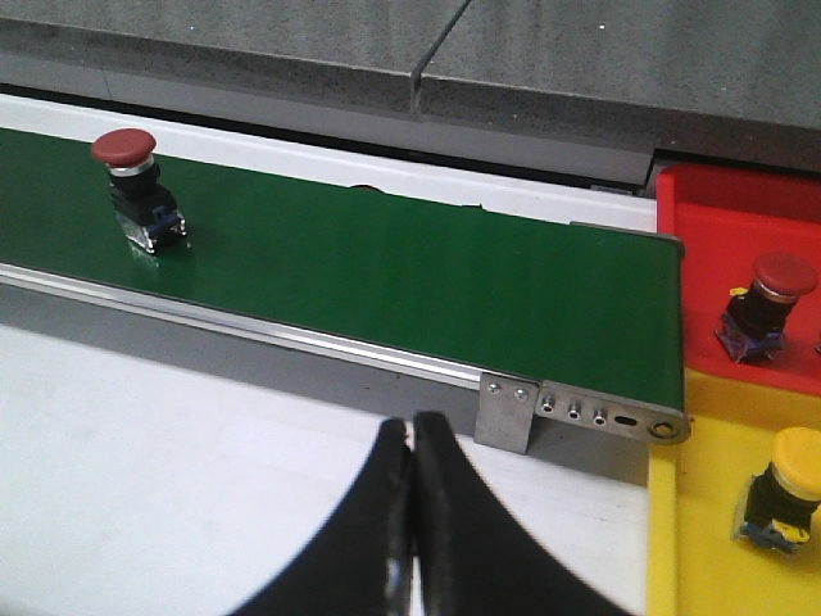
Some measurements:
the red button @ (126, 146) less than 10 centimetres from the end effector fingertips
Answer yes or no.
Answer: no
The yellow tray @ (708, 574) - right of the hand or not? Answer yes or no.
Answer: yes
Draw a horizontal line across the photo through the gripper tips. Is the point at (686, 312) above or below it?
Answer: In the photo, the point at (686, 312) is above the gripper tips.
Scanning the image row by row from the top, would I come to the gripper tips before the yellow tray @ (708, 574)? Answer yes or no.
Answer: Yes.
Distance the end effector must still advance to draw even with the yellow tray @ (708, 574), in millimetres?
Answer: About 170 millimetres along the axis.
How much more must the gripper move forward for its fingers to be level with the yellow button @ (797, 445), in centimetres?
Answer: Estimated 17.0 centimetres.
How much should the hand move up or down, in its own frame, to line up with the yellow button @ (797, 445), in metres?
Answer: Go 0.109 metres down.
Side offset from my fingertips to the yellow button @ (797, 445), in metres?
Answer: 0.187 metres to the right, more or less.
